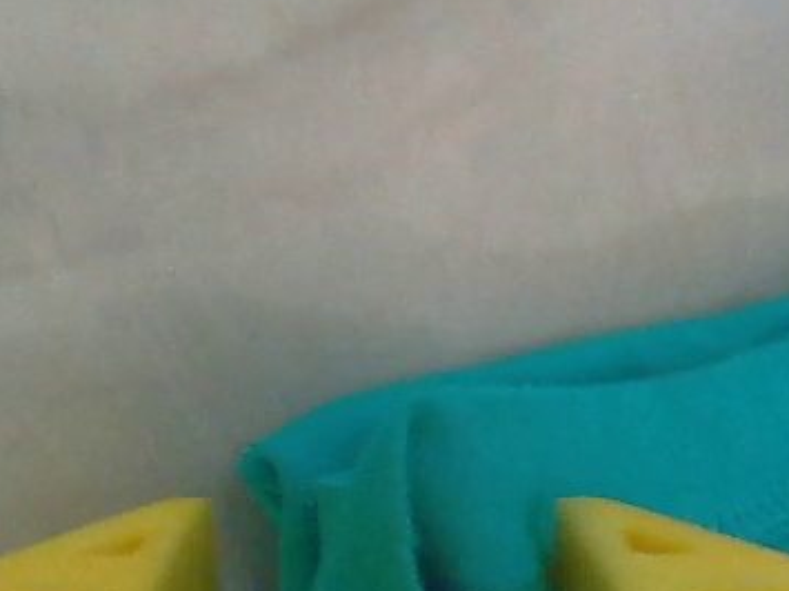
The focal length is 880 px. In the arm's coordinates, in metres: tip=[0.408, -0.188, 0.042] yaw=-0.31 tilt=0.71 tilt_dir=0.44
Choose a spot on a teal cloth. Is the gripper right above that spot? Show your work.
Teal cloth: at (412, 492)
Spot straight below the gripper: (383, 546)
Gap right in the picture ≈ 0.001 m
Gap up in the picture ≈ 0.008 m
Picture right, in the arm's axes = (cos(yaw), sin(yaw)) = (cos(-0.31), sin(-0.31)) = (0.952, -0.305)
Picture up, in the arm's axes = (-sin(yaw), cos(yaw)) = (0.305, 0.952)
Move = gap right × picture right + gap up × picture up = 0.001 × (0.952, -0.305) + 0.008 × (0.305, 0.952) = (0.003, 0.007) m
Target = tip + move = (0.408, -0.188) + (0.003, 0.007) = (0.411, -0.181) m
Distance to move = √(0.003² + 0.007²) = 0.008 m
Lined up (within 0.02 m)? 0.008 < 0.02, so yes
